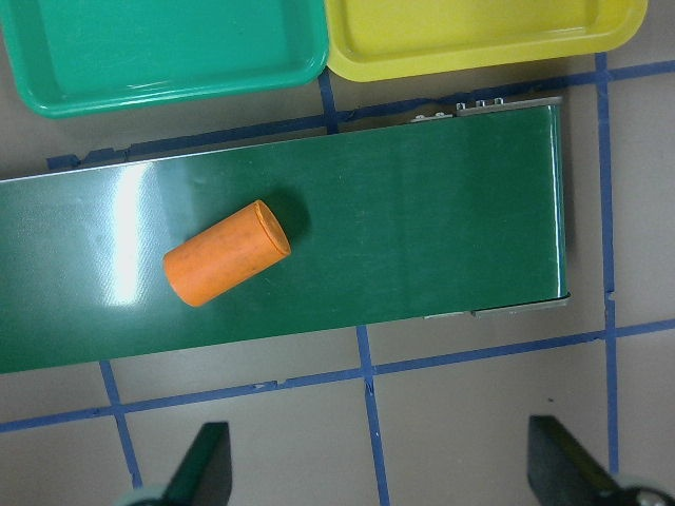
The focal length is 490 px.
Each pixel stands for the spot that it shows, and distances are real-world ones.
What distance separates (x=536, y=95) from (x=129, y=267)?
36.6 centimetres

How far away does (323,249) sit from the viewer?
0.377m

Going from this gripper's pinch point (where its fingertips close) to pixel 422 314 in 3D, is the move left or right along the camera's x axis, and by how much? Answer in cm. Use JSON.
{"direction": "right", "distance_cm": 5.4}

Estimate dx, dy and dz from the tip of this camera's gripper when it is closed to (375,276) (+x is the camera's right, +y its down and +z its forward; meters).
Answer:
(0.016, -0.039, 0.221)

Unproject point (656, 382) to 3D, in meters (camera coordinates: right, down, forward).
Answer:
(0.317, 0.129, 0.488)

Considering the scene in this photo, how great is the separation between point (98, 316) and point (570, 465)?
360 millimetres

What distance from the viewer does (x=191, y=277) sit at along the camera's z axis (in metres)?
0.348

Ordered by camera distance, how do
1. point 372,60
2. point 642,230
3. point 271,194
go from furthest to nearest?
point 642,230 → point 372,60 → point 271,194

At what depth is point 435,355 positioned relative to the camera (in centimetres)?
47.5

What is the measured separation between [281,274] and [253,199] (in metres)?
0.061

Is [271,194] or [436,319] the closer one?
[271,194]

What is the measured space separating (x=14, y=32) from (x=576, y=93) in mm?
463

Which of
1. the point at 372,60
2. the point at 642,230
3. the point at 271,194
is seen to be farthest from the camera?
the point at 642,230

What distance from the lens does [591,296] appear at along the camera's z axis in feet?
1.528

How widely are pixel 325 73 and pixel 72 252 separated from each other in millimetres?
248

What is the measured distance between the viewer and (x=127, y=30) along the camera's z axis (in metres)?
0.400

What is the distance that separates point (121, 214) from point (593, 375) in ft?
1.496

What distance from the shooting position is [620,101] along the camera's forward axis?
0.427 metres

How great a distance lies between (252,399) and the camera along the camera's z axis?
479mm

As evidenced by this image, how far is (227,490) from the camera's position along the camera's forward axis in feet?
0.466

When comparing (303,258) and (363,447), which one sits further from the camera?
(363,447)

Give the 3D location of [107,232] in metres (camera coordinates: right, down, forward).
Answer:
(-0.176, -0.016, 0.371)

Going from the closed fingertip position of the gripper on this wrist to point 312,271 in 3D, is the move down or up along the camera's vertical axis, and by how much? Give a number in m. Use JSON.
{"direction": "up", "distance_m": 0.043}

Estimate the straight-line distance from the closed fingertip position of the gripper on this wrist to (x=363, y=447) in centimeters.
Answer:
36.2

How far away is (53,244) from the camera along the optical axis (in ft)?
1.217

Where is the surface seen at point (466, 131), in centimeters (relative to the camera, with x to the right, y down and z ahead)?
(9.3, -8.9, 35.9)

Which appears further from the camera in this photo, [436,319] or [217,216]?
[436,319]
